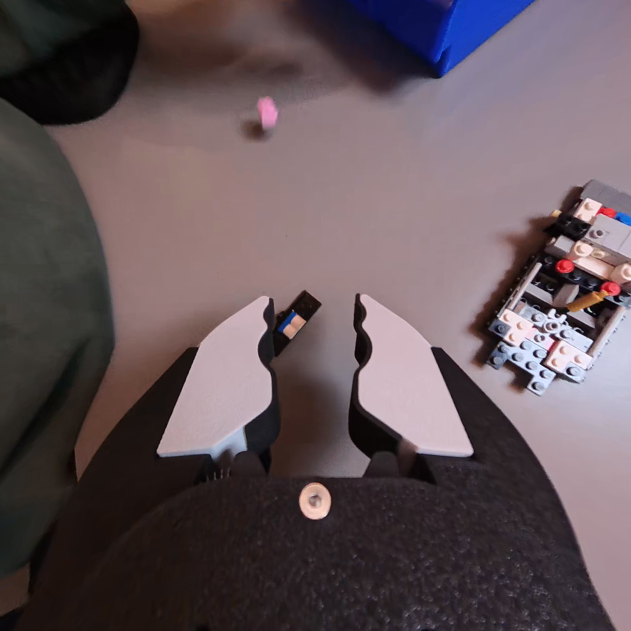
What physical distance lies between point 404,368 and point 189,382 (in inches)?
2.61

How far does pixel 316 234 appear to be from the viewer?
0.629ft

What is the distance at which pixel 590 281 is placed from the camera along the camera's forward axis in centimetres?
14.6

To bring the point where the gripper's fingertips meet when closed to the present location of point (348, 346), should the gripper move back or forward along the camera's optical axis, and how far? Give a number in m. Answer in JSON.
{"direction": "forward", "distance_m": 0.033}

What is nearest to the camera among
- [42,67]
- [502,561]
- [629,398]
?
[502,561]

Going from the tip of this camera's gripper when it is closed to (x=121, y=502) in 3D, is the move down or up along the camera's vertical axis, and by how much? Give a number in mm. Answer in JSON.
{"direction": "down", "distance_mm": 46}

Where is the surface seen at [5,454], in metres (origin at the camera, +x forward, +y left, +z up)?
(0.162, 0.190, -0.085)

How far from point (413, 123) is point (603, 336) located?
0.178m

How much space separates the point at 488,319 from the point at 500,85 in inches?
6.45

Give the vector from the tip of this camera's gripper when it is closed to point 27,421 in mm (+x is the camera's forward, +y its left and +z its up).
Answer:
(20, 179, -74)

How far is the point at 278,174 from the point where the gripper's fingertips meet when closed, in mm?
120

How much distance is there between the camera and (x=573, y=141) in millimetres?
170

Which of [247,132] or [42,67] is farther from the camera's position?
[42,67]

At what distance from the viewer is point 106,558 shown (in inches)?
1.70

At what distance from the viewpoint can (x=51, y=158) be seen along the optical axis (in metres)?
0.214

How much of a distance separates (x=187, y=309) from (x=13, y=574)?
0.233 metres

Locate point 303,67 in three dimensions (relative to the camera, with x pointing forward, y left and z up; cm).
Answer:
(21.3, 1.0, 20.0)

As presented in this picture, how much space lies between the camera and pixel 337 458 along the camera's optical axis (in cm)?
16.8

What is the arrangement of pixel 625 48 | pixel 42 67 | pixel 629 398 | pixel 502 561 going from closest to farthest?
pixel 502 561
pixel 629 398
pixel 625 48
pixel 42 67

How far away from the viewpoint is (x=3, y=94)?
9.54 inches

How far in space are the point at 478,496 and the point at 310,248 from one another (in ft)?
0.544

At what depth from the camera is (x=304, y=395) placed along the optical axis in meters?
0.177

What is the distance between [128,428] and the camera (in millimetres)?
67

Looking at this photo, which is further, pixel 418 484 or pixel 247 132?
pixel 247 132

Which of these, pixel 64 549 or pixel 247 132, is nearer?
pixel 64 549

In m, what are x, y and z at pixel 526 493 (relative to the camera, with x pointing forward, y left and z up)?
(0.054, -0.043, -0.036)

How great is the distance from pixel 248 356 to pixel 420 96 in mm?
225
